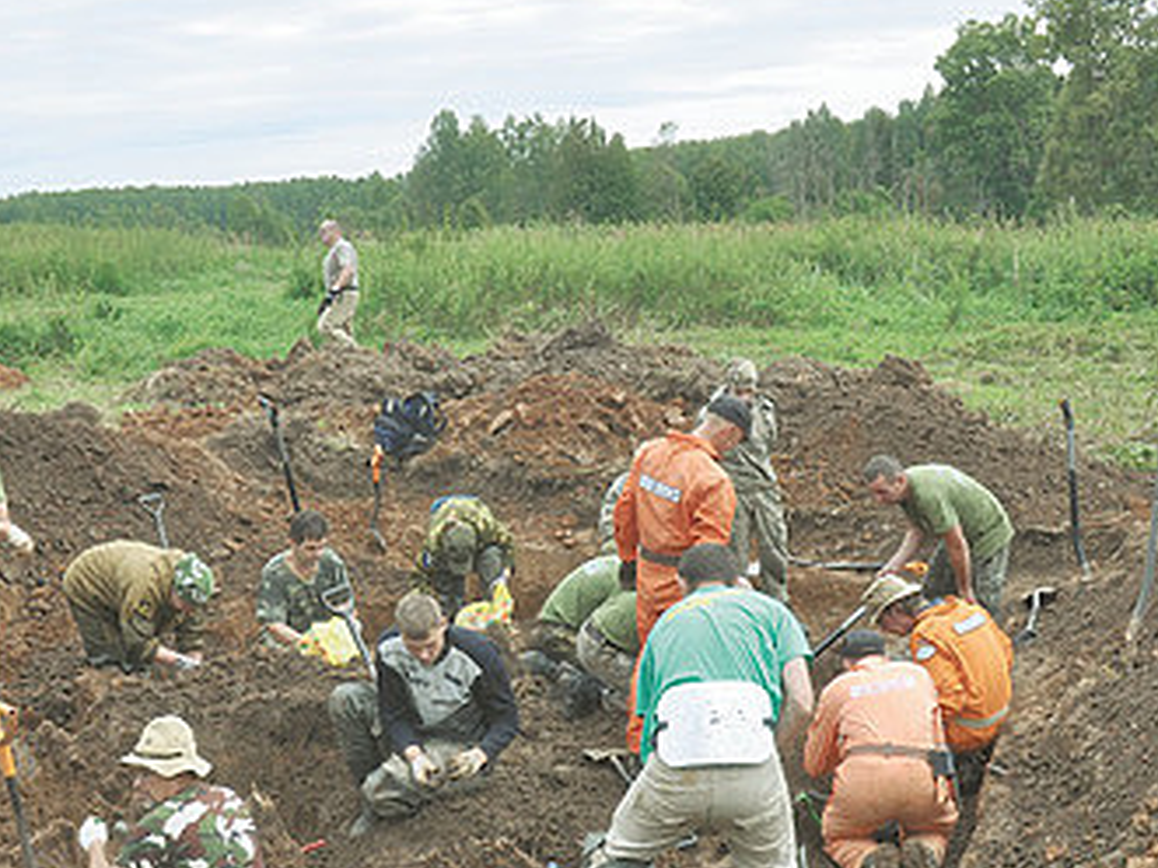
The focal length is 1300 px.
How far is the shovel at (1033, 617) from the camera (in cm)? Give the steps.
Edges: (1049, 585), (1019, 640)
Real span ≈ 36.5 cm
Span in pixels = √((1049 − 1019)² + (640 − 585)²) = 63 px
Depth = focal length × real span ÷ span in pixels = 1300 × 36.5 ÷ 63 = 753.2 cm
